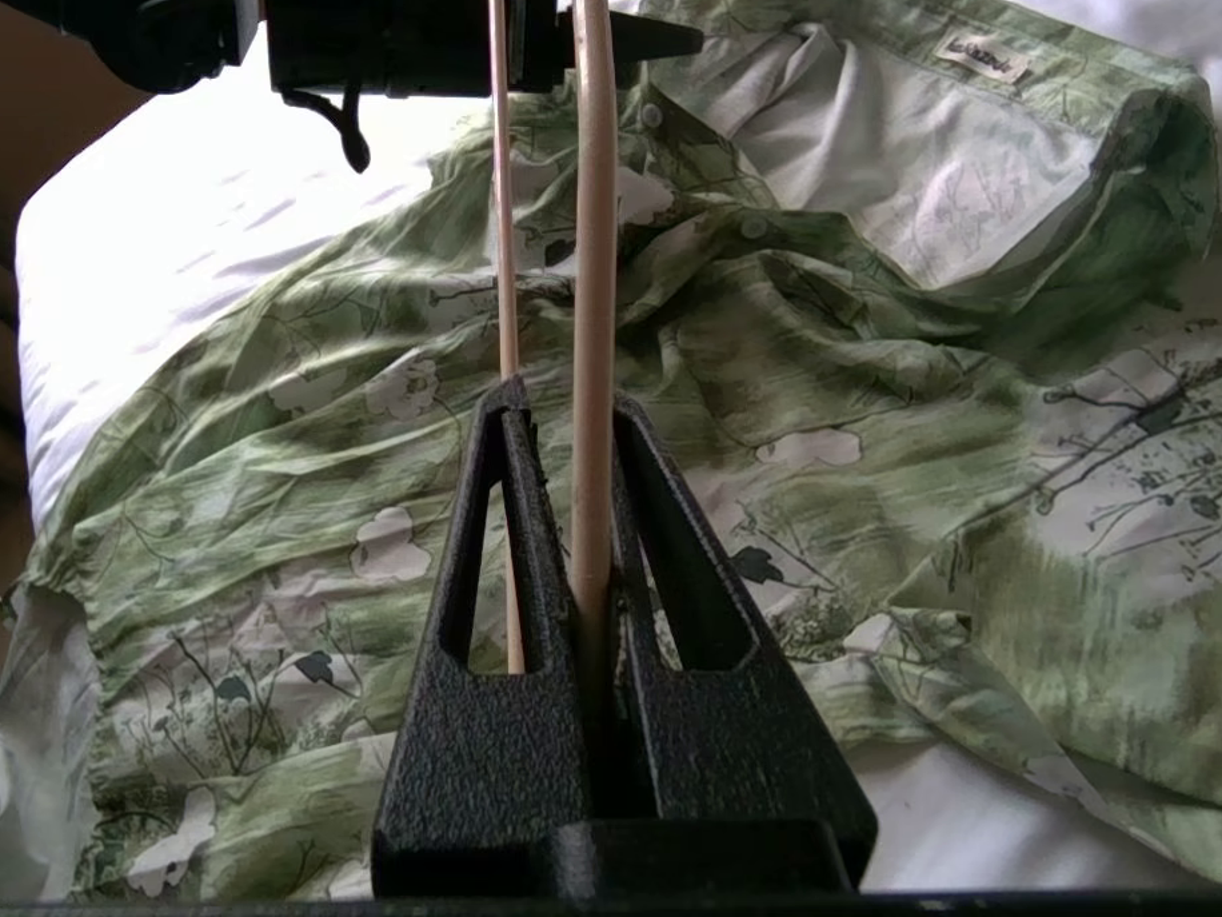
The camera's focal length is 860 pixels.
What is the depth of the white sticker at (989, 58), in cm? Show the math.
Actual size ≈ 4.5 cm
Endpoints: (943, 39), (1024, 72)
Size in the image = √((1024 - 943)² + (72 - 39)²) = 87 px
Depth = focal length · actual size / size in the image = 860 · 4.5 / 87 = 44.5 cm
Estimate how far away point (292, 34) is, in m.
0.379
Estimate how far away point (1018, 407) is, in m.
0.330
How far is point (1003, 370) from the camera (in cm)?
33.8
